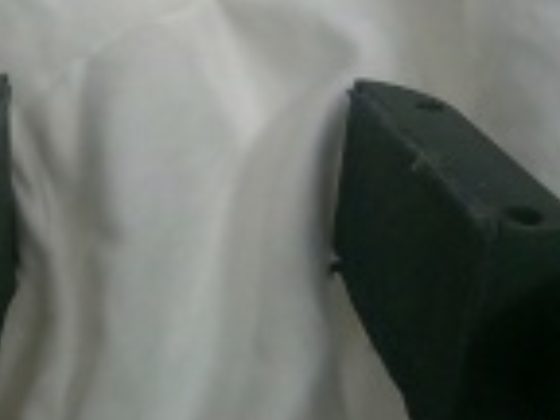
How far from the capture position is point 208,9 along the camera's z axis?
0.166 metres

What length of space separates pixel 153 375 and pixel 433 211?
0.153ft

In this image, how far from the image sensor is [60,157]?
14.0 centimetres

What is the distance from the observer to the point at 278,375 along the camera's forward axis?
4.74 inches

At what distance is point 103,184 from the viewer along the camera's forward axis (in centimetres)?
13.5

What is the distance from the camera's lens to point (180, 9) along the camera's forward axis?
0.541 ft

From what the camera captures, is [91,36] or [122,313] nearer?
[122,313]

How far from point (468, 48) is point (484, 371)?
0.312 feet

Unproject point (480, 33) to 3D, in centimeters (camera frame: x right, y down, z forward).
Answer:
(3.6, -3.3, 16.4)

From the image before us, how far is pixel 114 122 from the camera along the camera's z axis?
0.472 ft

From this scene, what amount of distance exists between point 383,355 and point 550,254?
0.028 metres

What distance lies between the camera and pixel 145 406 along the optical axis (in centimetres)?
11.3

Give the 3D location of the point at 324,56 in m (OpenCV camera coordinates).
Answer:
(0.008, -0.029, 0.164)

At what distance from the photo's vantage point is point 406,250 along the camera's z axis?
0.098m

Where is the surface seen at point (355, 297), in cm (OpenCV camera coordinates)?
(0.9, 1.2, 12.0)

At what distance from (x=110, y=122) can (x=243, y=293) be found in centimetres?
3.9

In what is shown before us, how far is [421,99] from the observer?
4.69 inches

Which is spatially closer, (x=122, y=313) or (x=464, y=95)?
(x=122, y=313)

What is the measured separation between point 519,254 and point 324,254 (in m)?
0.054

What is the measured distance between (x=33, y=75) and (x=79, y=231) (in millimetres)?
39
